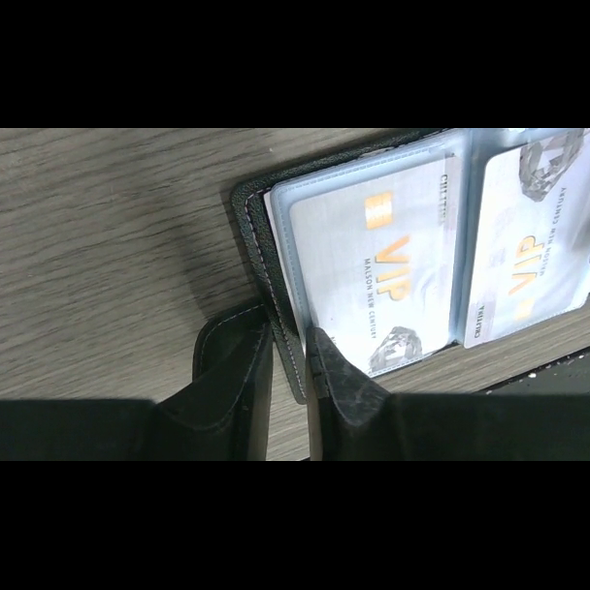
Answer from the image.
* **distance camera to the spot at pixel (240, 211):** 4.7 in.
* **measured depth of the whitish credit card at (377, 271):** 5.6 in.
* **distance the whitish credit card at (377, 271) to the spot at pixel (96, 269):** 3.5 in.
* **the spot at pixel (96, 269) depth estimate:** 4.7 in.
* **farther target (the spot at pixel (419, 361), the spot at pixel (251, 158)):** The spot at pixel (419, 361).
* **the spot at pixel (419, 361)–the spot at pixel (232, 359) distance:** 4.4 in.
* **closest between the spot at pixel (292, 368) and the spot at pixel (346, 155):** The spot at pixel (346, 155).
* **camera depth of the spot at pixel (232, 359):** 4.3 in.
